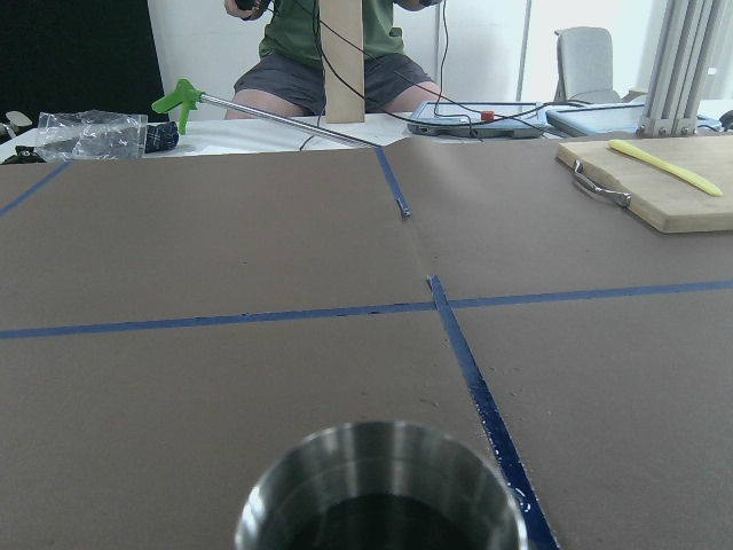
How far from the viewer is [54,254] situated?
0.452 m

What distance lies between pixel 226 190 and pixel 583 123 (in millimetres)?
835

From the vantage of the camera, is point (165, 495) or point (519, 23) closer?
point (165, 495)

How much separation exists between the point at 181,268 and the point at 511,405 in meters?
0.277

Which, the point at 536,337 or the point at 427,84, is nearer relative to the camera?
the point at 536,337

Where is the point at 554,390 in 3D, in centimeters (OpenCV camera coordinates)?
(10.2, 6.1, 28.9)

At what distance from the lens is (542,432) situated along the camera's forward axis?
0.263m

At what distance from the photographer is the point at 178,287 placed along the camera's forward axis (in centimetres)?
40.0

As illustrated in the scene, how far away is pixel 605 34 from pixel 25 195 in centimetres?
223.5

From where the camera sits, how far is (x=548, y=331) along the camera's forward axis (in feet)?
1.108

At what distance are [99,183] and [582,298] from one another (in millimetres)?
531

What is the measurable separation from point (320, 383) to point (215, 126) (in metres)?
1.133

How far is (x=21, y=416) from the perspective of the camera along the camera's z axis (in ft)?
0.925

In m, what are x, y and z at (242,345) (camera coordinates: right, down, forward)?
(-0.078, 0.042, 0.332)

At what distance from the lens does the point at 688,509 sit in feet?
0.728

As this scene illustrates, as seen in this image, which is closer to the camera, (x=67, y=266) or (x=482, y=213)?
(x=67, y=266)

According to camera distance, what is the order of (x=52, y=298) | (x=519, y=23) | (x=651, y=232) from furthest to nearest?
(x=519, y=23) → (x=651, y=232) → (x=52, y=298)

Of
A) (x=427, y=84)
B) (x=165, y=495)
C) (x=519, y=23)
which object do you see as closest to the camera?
(x=165, y=495)

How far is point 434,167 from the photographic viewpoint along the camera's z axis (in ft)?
2.078

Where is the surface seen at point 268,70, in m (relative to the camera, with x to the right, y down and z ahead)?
(-0.277, -0.583, 1.496)

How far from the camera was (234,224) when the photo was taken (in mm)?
502

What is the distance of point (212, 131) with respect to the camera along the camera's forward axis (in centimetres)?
124.6

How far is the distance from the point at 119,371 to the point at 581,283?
31.5 centimetres
